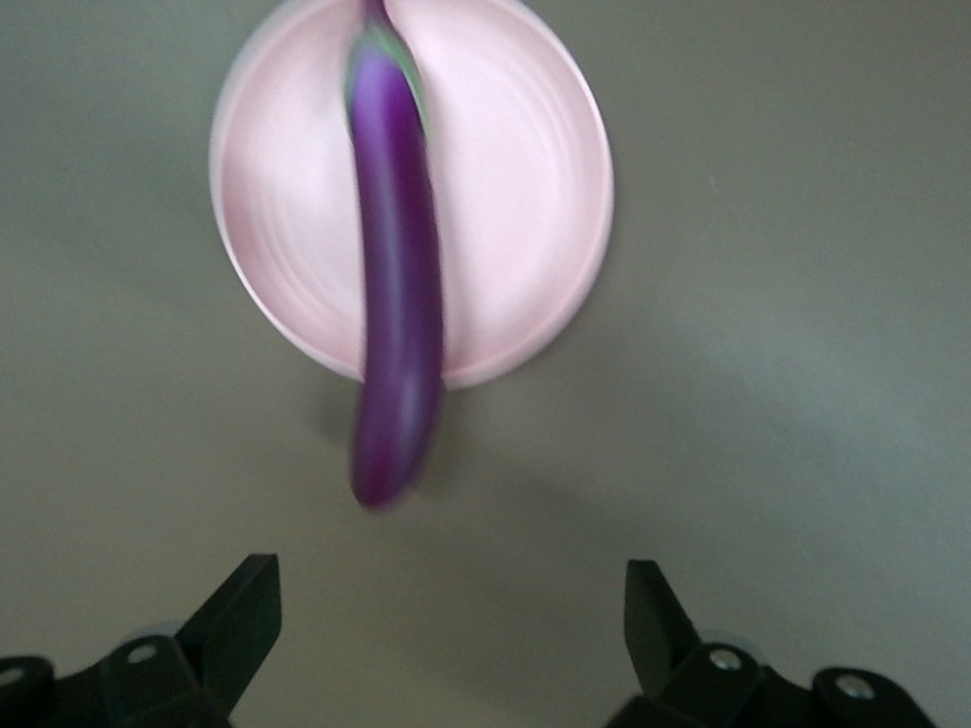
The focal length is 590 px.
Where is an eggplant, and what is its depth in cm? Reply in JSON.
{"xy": [399, 401], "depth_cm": 27.7}
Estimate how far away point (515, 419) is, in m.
0.350
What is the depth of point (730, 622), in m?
0.381
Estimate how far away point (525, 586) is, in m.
0.376
